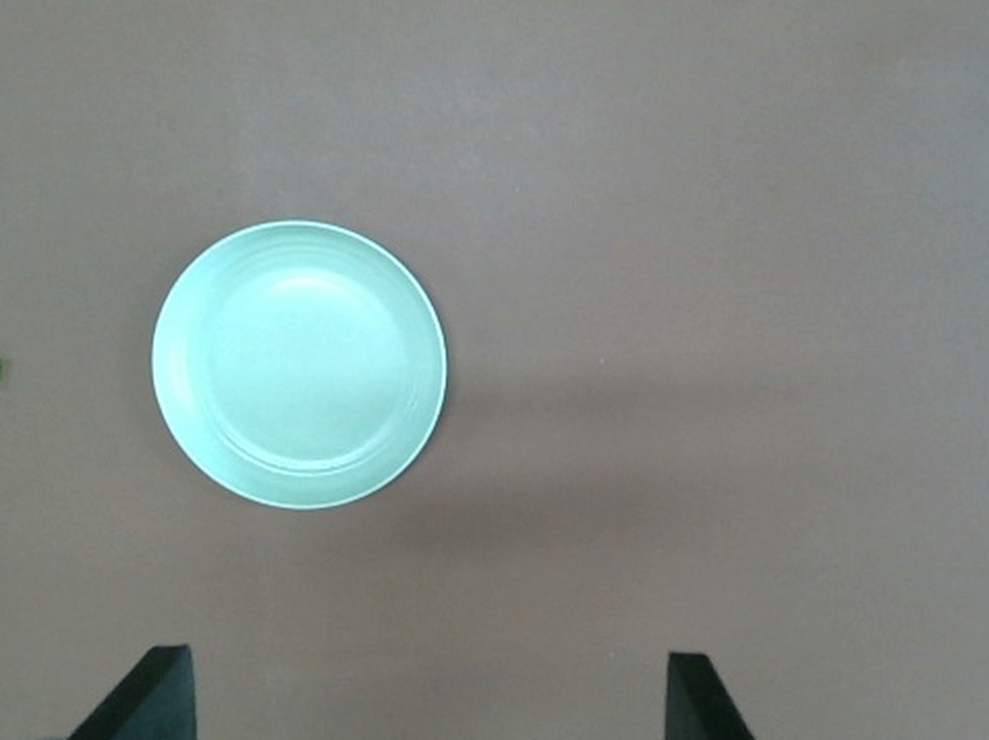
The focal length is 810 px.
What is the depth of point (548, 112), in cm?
54.7
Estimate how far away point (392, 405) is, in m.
0.569
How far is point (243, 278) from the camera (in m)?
0.553
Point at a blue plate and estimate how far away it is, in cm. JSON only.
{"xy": [299, 340], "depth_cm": 56.3}
